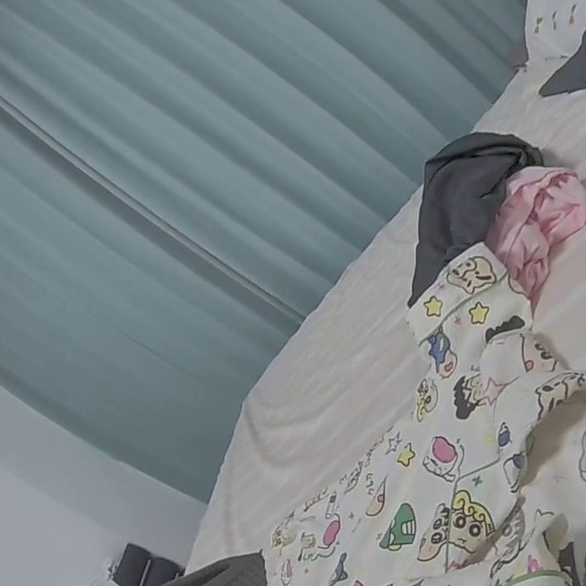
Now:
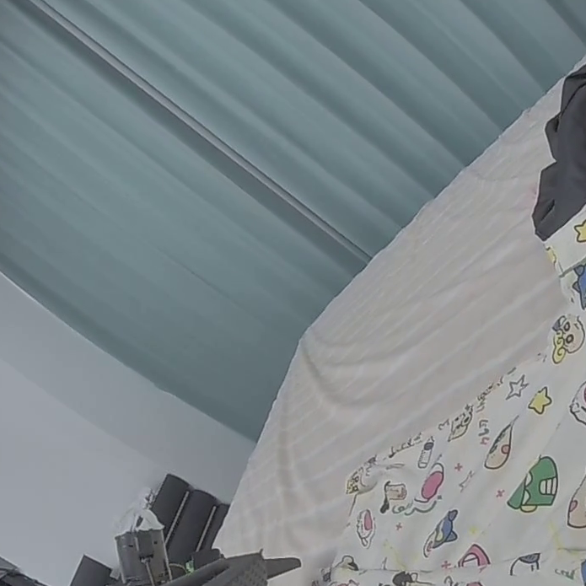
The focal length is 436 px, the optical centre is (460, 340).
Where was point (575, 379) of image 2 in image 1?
[429, 435]
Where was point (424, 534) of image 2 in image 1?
[326, 575]
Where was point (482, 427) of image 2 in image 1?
[368, 479]
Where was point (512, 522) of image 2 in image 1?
[383, 560]
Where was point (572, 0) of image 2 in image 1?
[476, 58]
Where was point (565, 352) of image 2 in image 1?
[425, 411]
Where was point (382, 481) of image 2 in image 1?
[299, 533]
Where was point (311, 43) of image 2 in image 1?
[234, 117]
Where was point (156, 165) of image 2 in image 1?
[96, 240]
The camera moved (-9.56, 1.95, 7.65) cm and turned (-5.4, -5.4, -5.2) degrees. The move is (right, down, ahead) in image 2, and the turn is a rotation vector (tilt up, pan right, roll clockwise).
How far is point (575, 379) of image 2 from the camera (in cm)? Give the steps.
Same point in image 1: (429, 435)
Lens distortion: small
Without the rotation = (429, 435) rotated by (5.4, 5.4, 5.2) degrees = (464, 391)
Disparity in x = 464 - 575 = -111 px
Pixels from centre = 464 - 460 = 4 px
Depth = (focal length · move right - pixels from centre · move ahead) / disparity = (436 · (-9.56) - 4 · 7.65) / (-111) = (-4168.16 - 30.6) / (-111) = -4198.76 / (-111) = 37.8 cm
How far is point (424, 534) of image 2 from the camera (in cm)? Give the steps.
Same point in image 1: (326, 575)
Lens distortion: too large to triangulate
Estimated depth ≈ 41.9 cm
